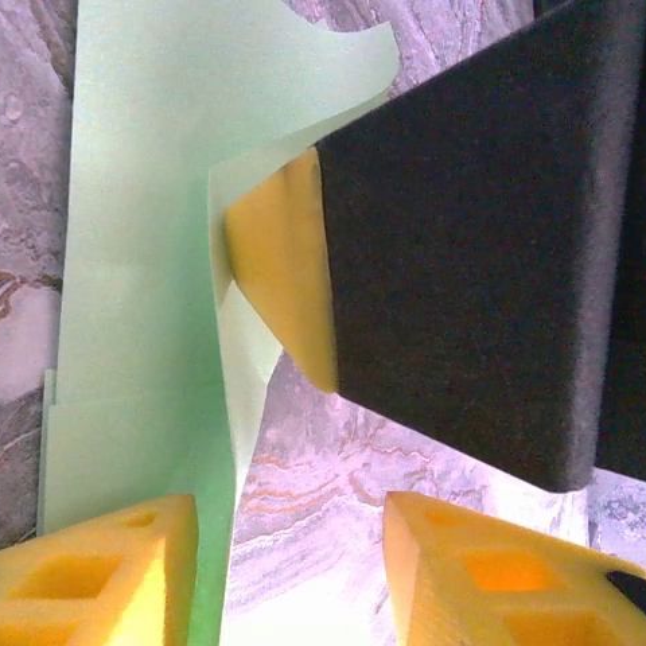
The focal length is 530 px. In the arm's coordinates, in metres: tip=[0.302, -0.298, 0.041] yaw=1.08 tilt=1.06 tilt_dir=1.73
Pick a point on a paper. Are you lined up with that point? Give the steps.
Paper: at (187, 86)
Spot straight below the gripper: (187, 503)
Offset right in the image ≈ -0.004 m
Offset up in the image ≈ 0.088 m
Image right, in the arm's axes = (cos(yaw), sin(yaw)) = (cos(1.08), sin(1.08)) = (0.471, 0.882)
Image up, in the arm's axes = (-sin(yaw), cos(yaw)) = (-0.882, 0.471)
Move = offset right * image right + offset up * image up = -0.004 * (0.471, 0.882) + 0.088 * (-0.882, 0.471) = (-0.079, 0.038) m
New position = tip + move = (0.302, -0.298) + (-0.079, 0.038) = (0.223, -0.260) m
Length of the move = sqrt((-0.079)^2 + 0.038^2) = 0.088 m
Lined up (within 0.02 m)? 0.088 >= 0.02, so no
